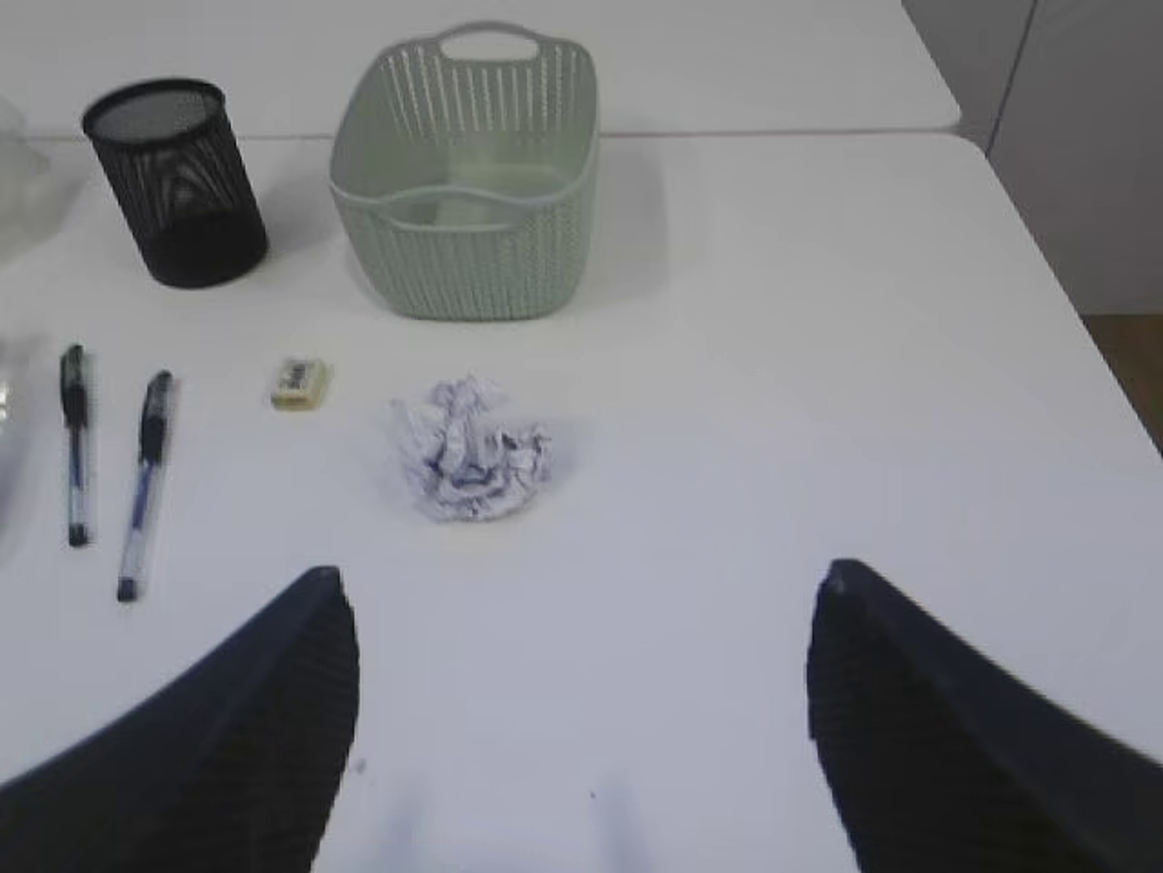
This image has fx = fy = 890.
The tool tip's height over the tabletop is 25cm.
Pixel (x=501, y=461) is 3cm above the tabletop.
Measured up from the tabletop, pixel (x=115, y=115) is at 9cm.
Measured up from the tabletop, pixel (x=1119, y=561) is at 0cm.
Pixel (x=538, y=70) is 7cm above the tabletop.
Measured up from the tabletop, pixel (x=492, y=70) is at 7cm.
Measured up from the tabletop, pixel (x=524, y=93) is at 6cm.
